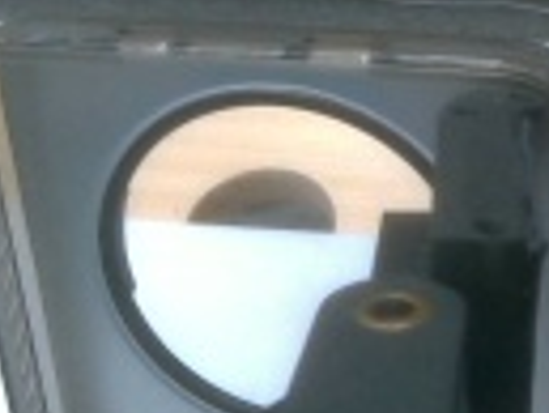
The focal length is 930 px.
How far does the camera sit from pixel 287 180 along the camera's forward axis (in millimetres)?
313

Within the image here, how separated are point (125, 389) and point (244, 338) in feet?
0.299

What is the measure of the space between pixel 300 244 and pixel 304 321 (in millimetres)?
26

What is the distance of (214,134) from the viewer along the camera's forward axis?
1.093 feet

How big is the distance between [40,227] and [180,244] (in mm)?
135

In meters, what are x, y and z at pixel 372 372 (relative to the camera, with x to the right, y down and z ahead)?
(0.007, 0.011, 0.065)

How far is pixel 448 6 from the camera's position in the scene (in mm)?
1308

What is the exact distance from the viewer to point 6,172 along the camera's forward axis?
14.7cm

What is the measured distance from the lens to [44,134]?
14.1 cm

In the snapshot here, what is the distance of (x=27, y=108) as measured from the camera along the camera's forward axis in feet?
0.458

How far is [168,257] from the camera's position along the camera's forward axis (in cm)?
28.6

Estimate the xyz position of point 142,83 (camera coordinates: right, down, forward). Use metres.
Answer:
(-0.017, -0.017, 0.132)

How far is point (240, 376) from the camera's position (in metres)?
0.256

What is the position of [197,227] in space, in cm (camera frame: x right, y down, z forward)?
(-2.1, 0.6, 29.1)

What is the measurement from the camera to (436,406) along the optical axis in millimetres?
62
